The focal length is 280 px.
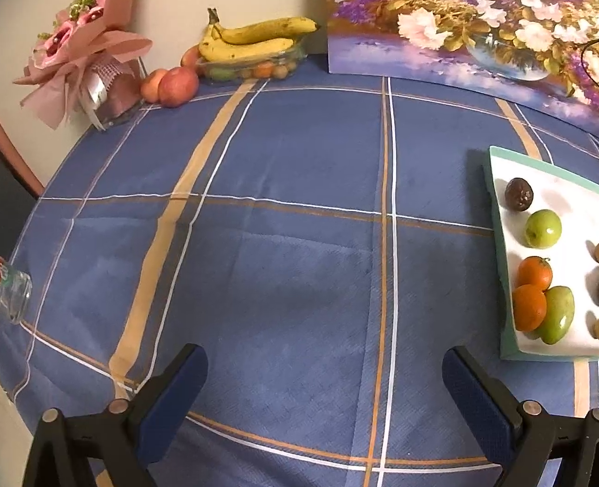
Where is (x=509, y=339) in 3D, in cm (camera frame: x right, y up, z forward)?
(15.8, -7.0, 16.1)

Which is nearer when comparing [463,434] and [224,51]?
[463,434]

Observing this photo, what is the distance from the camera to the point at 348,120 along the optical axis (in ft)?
1.086

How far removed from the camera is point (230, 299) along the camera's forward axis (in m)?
0.231

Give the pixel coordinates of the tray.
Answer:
(497, 224)

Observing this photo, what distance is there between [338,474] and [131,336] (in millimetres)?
213

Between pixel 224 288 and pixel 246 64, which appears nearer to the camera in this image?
pixel 224 288

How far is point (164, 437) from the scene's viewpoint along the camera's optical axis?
6.4 centimetres

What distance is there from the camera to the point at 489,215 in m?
0.240

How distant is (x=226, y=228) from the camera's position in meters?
0.269

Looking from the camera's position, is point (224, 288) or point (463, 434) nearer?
point (463, 434)

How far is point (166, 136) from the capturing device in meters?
0.375

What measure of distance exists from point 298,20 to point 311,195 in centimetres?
32.2

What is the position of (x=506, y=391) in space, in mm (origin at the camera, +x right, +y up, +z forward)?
(64, -45, 61)

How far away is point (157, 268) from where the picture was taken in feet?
0.842

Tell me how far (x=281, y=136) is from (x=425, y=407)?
319 millimetres

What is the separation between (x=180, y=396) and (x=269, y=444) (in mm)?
129

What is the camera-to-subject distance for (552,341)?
0.149 metres
